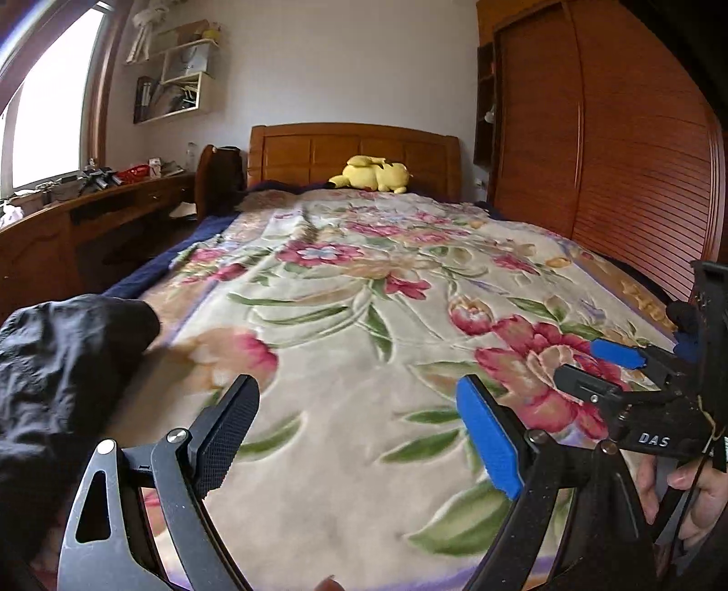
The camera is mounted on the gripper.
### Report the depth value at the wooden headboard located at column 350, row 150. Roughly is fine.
154 cm

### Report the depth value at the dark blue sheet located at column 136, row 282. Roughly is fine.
43 cm

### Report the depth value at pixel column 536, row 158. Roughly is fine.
105 cm

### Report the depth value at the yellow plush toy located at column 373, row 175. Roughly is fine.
140 cm

